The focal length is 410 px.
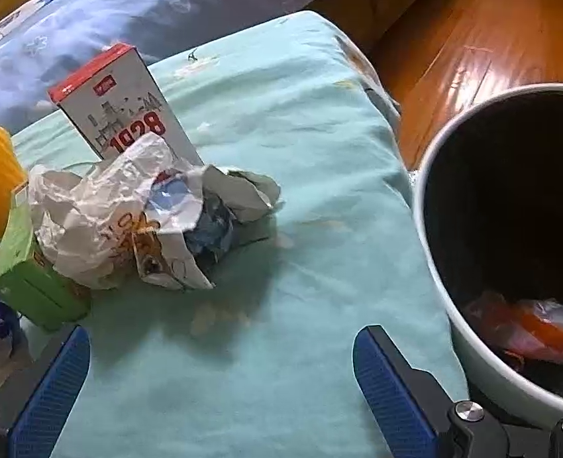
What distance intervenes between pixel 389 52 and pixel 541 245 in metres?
1.049

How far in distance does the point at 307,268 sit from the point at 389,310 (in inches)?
1.53

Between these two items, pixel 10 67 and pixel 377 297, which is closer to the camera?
pixel 377 297

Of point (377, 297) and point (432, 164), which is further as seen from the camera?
point (432, 164)

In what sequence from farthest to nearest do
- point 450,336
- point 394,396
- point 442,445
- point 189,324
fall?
point 189,324 > point 450,336 > point 394,396 > point 442,445

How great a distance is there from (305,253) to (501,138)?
6.20 inches

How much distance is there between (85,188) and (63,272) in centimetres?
3.8

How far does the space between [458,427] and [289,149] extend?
0.564ft

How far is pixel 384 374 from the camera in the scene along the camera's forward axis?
9.8 centimetres

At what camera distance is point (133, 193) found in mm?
160

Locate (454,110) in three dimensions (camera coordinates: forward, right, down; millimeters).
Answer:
(913, 430, -282)

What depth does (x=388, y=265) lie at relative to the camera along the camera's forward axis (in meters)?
0.156

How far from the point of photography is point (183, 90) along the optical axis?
12.06 inches

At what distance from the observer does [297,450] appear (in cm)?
12.0

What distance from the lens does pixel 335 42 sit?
0.962 ft

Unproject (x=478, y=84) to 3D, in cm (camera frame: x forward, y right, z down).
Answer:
(94.8, 53.4, -37.0)

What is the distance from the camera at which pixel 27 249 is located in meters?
0.163

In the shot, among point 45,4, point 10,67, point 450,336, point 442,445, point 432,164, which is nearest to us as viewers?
point 442,445

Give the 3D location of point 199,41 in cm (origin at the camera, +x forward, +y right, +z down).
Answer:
(62.5, -13.0, -31.4)

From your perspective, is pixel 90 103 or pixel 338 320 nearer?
pixel 338 320

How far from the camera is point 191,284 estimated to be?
0.534 feet

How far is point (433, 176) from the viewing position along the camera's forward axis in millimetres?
203

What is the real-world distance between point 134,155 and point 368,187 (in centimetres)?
10.6
